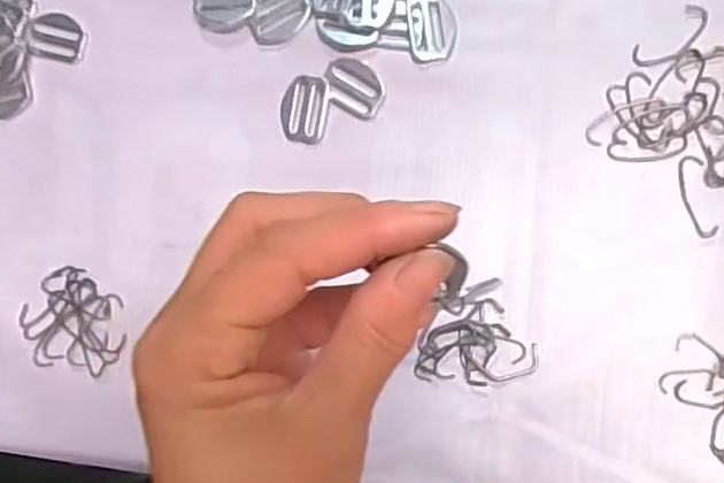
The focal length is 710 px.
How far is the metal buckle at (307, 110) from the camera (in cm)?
35.6
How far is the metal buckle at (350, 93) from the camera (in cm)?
35.3
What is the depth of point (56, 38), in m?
0.37
